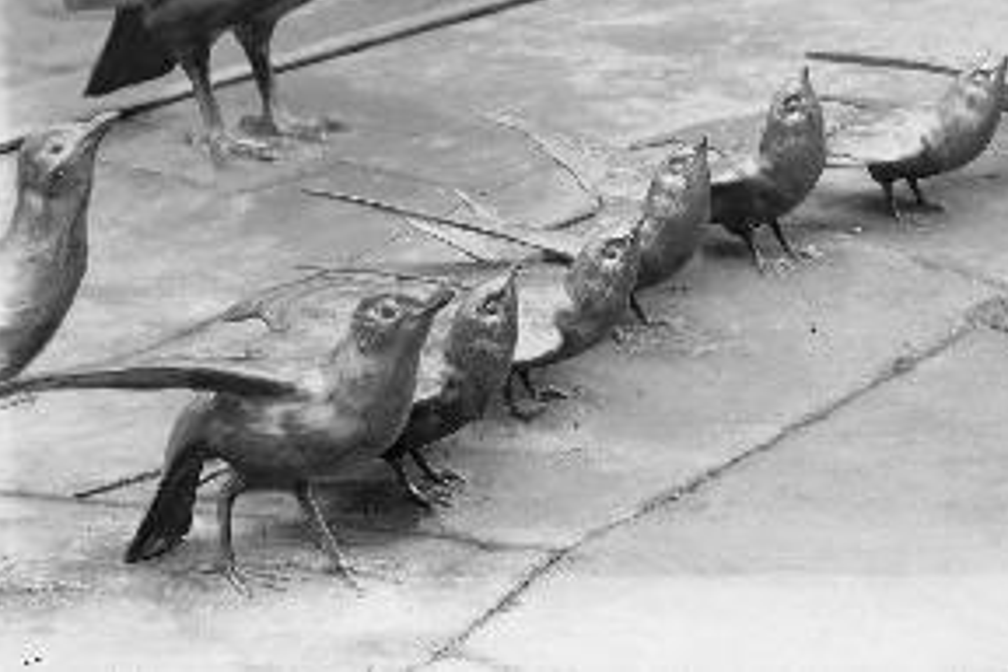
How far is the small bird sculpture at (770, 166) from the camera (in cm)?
587.9
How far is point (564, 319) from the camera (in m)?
5.336
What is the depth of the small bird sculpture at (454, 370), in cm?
493.4
